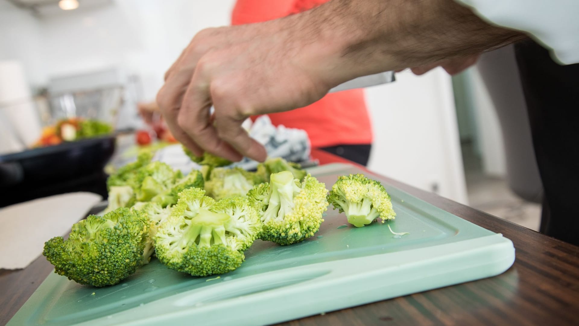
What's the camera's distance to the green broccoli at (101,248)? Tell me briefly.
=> Depth: 39.0 cm.
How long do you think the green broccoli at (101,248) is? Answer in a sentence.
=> It's 6.3 cm long.
